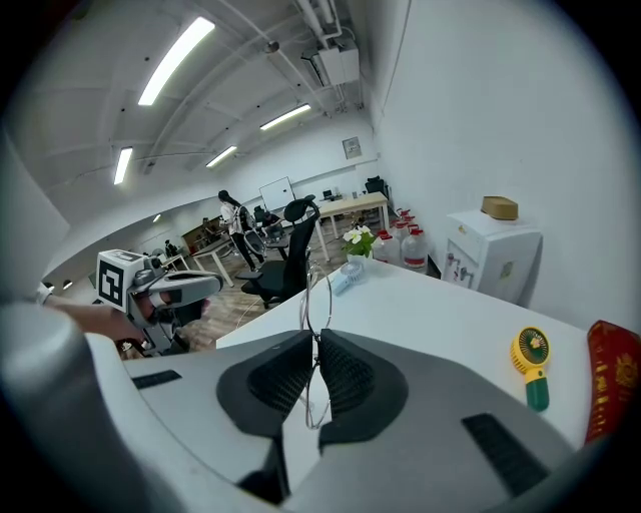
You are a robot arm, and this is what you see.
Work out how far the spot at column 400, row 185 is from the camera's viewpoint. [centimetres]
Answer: 246.6 cm.
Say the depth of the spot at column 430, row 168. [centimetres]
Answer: 115.0 cm.
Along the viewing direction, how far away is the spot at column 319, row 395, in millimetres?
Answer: 216 mm.
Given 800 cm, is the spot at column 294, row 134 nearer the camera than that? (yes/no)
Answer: Yes.
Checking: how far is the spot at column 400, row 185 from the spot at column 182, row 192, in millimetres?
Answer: 6285 mm.
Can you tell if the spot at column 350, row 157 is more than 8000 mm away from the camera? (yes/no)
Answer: No.
